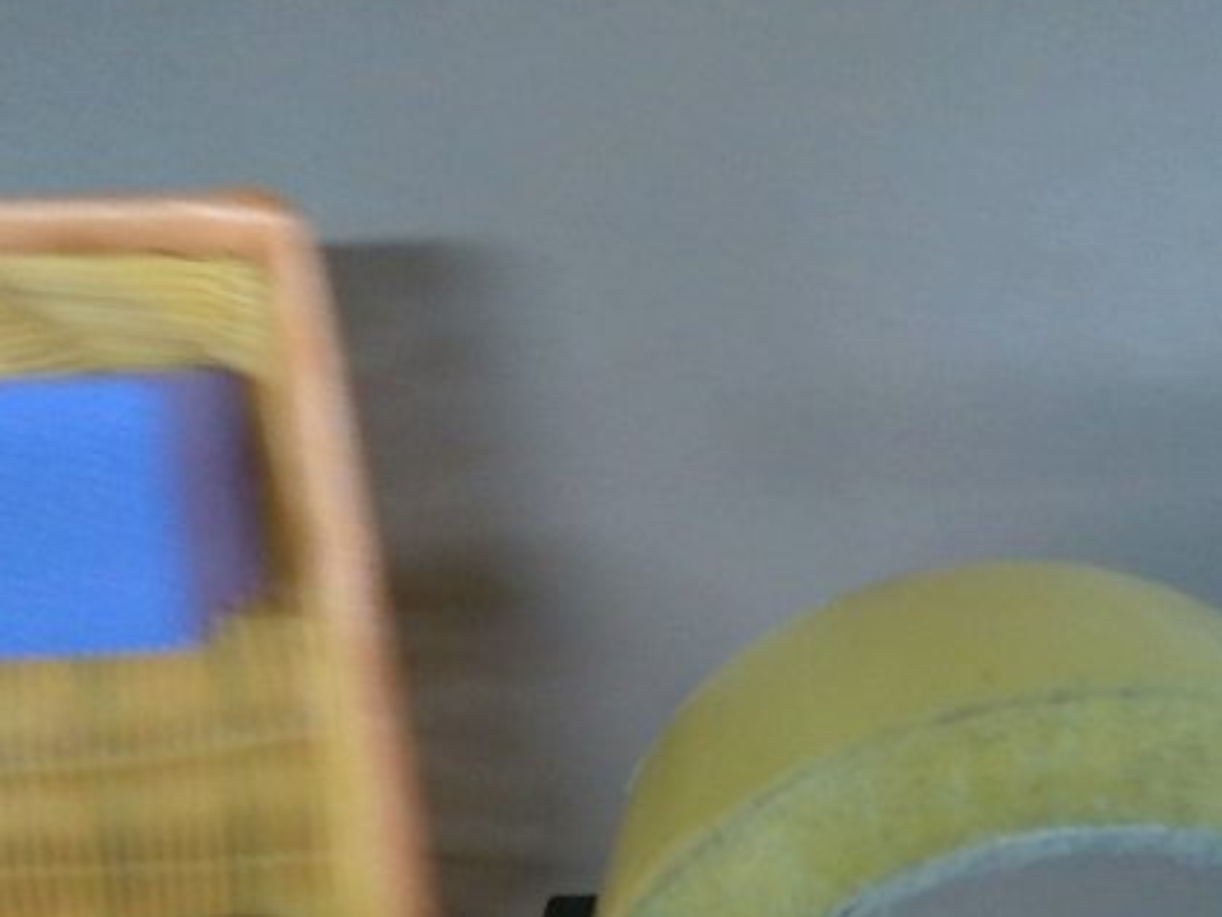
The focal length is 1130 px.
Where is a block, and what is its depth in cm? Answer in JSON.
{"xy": [36, 516], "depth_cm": 24.2}
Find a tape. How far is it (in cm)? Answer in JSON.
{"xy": [1072, 720], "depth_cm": 10.6}
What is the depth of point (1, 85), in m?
0.29
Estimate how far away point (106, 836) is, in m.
0.32
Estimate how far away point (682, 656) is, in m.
0.33
